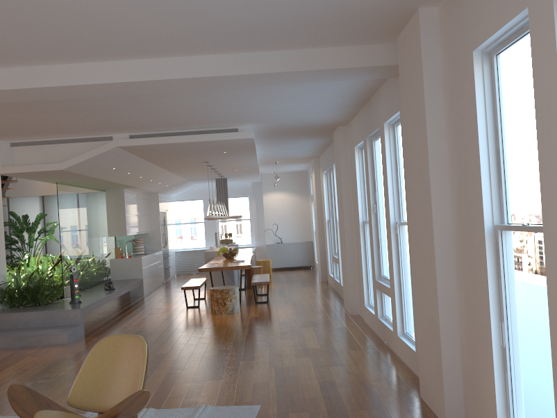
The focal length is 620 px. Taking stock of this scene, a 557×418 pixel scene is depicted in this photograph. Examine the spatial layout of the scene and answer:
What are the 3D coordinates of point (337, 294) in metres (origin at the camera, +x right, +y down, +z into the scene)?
(1.06, 1.55, 11.12)

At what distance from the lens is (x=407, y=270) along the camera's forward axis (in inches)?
232

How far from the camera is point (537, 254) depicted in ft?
9.88

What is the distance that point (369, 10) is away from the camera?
13.5 feet

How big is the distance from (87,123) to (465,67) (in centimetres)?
490

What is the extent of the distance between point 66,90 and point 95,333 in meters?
4.51

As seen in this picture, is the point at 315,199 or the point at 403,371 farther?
the point at 315,199

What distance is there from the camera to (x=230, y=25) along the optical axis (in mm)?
4226

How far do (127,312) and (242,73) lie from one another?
6637 mm

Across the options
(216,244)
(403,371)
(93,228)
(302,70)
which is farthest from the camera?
(216,244)

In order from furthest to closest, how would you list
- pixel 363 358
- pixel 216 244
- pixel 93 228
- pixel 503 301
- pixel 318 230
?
pixel 216 244, pixel 318 230, pixel 93 228, pixel 363 358, pixel 503 301

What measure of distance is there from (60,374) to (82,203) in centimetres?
545

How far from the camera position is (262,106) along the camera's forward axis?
687 cm

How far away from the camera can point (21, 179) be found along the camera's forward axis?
13390mm

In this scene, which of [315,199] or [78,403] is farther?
[315,199]

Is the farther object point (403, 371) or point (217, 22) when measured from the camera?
point (403, 371)

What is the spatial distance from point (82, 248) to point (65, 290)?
1.25m

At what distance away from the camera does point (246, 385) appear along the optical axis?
543 cm

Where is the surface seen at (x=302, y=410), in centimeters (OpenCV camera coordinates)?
(18, 152, 462)

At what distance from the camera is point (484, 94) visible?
3515mm

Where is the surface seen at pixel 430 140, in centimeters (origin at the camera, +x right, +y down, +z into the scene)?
(101, -46, 413)

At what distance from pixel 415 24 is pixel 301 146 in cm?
680

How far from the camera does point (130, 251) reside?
14.8 metres
